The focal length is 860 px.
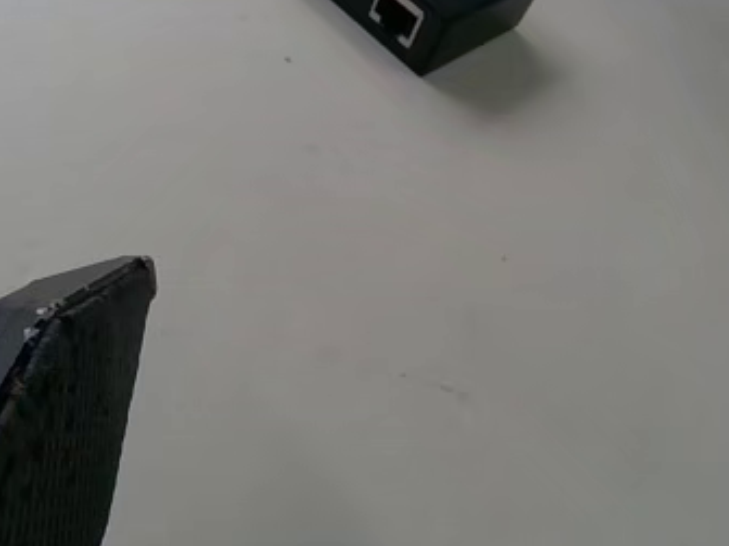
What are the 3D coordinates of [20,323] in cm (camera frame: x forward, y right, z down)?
(7.5, -3.0, 0.4)

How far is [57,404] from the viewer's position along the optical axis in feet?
0.242

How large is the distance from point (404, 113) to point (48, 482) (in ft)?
0.486

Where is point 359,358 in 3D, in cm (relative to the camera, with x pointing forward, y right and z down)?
(15.7, -0.1, 1.5)

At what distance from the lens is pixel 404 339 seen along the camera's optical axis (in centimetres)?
16.5

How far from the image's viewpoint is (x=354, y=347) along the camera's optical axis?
158 millimetres

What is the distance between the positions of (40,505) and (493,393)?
0.346 ft

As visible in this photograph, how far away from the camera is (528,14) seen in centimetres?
24.4

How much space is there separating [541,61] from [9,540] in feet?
0.662

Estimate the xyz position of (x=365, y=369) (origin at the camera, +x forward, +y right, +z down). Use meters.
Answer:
(0.156, 0.000, 0.017)

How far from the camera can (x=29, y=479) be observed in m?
0.068

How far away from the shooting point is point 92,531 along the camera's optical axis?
83 millimetres

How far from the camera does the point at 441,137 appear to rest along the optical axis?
205 millimetres

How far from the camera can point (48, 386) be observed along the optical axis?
7.2 centimetres

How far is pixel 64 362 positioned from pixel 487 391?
4.00 inches

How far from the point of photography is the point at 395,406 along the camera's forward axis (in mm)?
153
